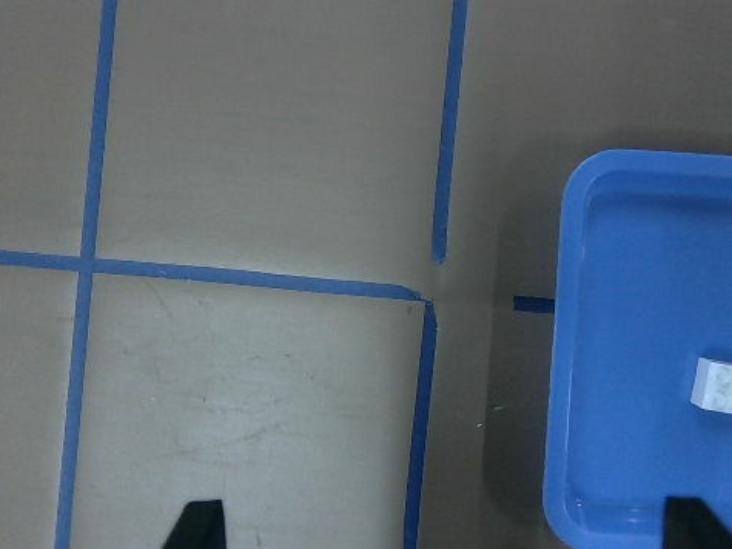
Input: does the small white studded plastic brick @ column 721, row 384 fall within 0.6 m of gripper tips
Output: yes
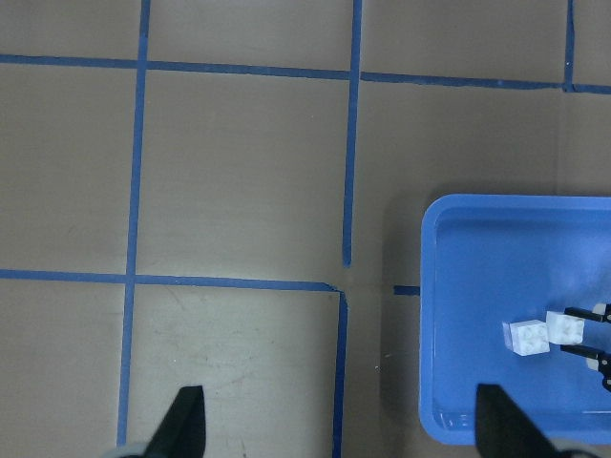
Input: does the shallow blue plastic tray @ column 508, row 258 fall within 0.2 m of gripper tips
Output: no
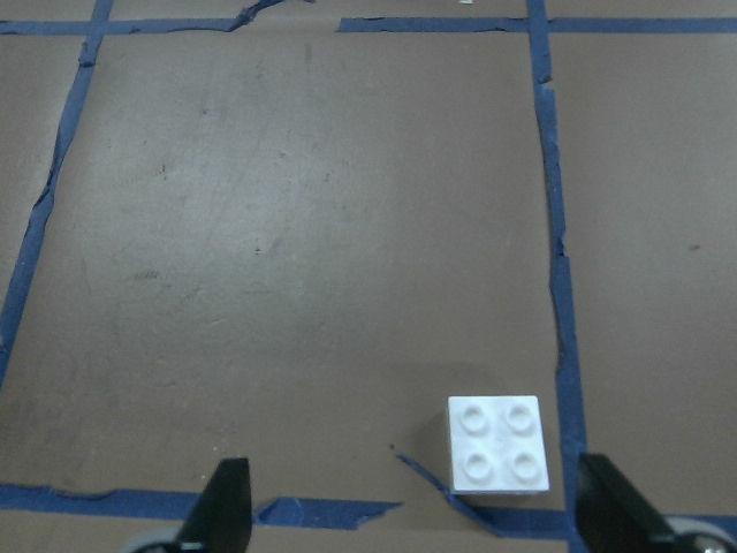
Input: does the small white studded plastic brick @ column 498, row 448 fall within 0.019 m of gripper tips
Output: no
